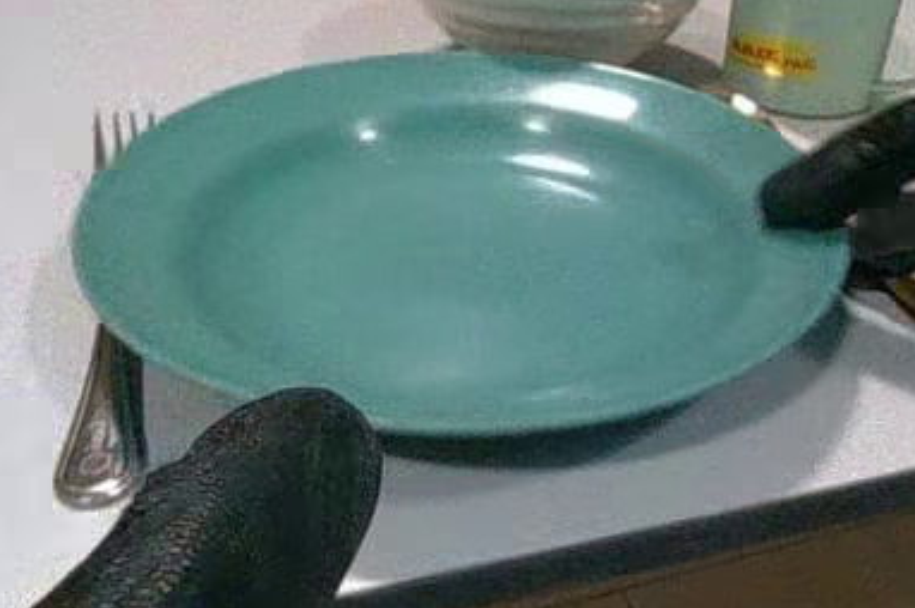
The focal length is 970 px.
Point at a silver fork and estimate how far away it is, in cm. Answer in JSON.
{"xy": [101, 463], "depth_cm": 25.0}
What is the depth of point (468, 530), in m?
0.241
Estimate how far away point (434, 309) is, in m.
0.300
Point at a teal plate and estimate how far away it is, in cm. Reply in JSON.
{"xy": [475, 242], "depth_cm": 33.1}
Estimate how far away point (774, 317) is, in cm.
27.8
